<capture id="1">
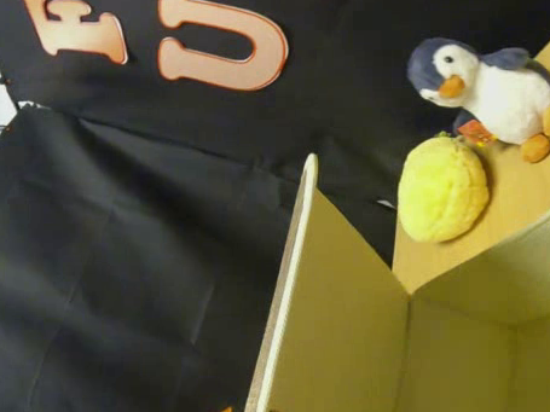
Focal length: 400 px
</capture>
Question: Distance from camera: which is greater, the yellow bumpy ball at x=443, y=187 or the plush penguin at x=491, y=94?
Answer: the yellow bumpy ball

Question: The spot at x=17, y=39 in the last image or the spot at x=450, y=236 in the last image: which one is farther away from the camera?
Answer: the spot at x=17, y=39 in the last image

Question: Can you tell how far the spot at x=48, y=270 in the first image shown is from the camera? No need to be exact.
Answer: 894 millimetres

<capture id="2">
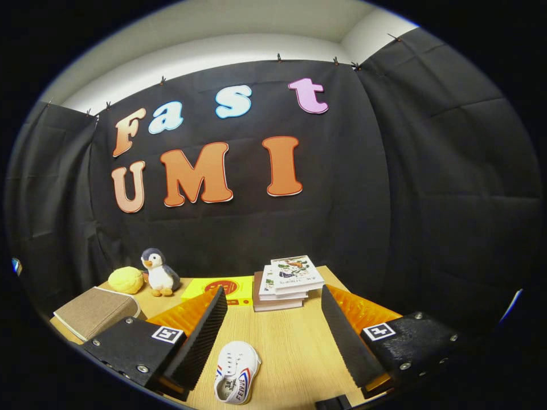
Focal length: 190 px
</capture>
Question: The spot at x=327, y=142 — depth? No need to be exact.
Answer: 808 millimetres

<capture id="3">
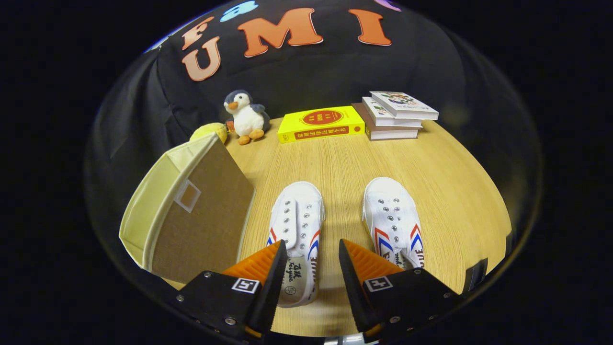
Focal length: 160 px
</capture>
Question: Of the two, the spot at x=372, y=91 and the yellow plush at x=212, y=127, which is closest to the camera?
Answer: the yellow plush at x=212, y=127

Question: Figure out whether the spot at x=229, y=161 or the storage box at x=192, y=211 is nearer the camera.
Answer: the storage box at x=192, y=211

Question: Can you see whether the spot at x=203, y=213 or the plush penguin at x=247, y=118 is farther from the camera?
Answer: the plush penguin at x=247, y=118

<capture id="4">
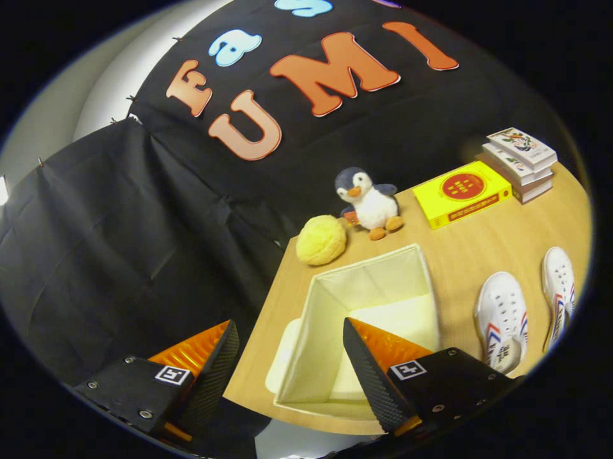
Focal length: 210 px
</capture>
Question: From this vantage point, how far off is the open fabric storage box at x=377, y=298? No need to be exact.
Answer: 365 millimetres

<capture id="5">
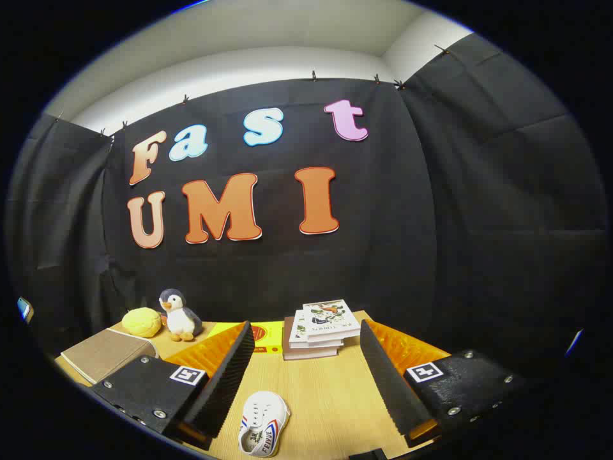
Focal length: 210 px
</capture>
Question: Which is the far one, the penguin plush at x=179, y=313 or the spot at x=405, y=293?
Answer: the spot at x=405, y=293

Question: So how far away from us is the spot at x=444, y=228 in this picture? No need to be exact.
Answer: 756 millimetres

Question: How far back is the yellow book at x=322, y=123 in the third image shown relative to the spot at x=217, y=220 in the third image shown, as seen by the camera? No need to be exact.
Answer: 247 millimetres

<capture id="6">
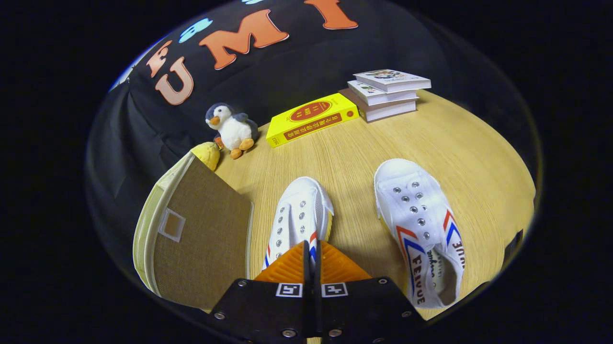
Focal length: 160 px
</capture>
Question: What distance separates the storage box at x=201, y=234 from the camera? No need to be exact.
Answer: 153 millimetres

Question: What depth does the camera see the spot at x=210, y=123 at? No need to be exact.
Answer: 412 millimetres

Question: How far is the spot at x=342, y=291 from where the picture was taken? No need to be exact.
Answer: 60 millimetres

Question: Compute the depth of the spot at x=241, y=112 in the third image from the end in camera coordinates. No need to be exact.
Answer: 676 millimetres

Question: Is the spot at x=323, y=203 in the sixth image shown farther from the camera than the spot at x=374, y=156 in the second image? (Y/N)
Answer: N

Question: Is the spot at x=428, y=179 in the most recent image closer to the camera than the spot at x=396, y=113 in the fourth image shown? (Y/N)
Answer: Y

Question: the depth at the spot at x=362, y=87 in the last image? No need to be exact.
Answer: 373 millimetres

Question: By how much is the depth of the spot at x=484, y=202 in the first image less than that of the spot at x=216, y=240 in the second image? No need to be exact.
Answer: 306 millimetres

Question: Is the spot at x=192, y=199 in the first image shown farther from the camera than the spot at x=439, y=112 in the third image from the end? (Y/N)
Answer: Y

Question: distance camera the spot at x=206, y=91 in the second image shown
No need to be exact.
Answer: 786 millimetres

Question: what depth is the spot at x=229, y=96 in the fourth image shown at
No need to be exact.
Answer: 627 millimetres

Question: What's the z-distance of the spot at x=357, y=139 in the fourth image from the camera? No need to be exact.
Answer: 663 millimetres

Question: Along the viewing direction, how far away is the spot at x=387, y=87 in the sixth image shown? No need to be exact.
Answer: 280 millimetres

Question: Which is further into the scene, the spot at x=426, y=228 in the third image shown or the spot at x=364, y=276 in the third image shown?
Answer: the spot at x=426, y=228 in the third image shown

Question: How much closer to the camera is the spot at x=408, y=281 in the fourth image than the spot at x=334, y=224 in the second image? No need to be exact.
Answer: 509 millimetres

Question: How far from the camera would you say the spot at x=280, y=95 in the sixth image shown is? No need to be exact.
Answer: 584 millimetres

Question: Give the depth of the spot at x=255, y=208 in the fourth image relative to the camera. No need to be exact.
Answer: 1040 millimetres

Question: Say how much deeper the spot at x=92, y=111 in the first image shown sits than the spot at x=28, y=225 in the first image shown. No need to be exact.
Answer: 188 millimetres

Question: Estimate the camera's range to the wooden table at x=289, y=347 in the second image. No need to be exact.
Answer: 304 millimetres

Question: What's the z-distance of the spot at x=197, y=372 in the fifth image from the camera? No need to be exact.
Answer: 61 millimetres

